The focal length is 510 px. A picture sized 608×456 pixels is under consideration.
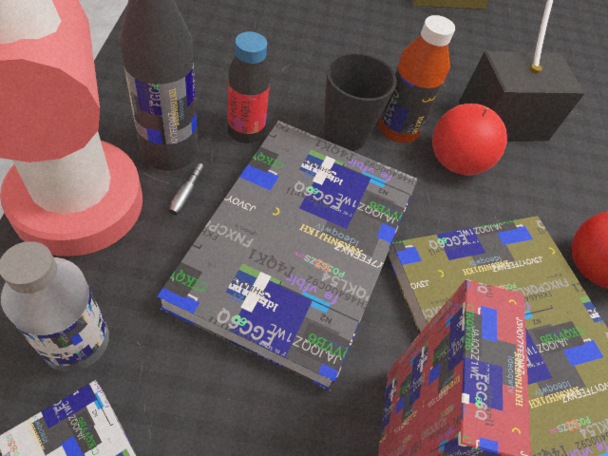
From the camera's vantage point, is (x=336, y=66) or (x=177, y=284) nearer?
(x=177, y=284)

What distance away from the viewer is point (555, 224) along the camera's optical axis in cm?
56.2

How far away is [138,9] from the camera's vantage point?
39.4 centimetres

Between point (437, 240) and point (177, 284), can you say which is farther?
point (437, 240)

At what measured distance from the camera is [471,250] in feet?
1.637

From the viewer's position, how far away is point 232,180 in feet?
1.758

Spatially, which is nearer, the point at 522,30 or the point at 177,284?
the point at 177,284

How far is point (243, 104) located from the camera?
1.703ft

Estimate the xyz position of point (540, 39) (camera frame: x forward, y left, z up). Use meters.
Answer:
(0.573, -0.265, 0.211)

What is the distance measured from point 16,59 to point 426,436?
0.327 meters

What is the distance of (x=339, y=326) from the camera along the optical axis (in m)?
0.433

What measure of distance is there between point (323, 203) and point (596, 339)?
10.95 inches

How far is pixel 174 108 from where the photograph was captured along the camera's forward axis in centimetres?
46.5

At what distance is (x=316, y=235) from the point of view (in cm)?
48.1

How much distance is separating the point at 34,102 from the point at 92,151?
0.302 ft

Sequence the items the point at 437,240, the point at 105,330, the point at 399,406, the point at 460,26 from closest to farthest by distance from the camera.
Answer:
the point at 399,406 → the point at 105,330 → the point at 437,240 → the point at 460,26

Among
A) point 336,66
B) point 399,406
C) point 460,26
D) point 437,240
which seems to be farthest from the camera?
point 460,26

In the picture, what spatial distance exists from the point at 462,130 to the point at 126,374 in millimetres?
396

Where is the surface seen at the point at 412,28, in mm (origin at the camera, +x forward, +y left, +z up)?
(729, -155, 284)

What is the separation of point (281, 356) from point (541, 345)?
230mm

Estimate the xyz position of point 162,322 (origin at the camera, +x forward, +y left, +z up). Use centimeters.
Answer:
(44.1, 12.2, -8.1)

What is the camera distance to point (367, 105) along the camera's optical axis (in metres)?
0.511

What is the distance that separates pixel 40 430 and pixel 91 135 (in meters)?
0.210
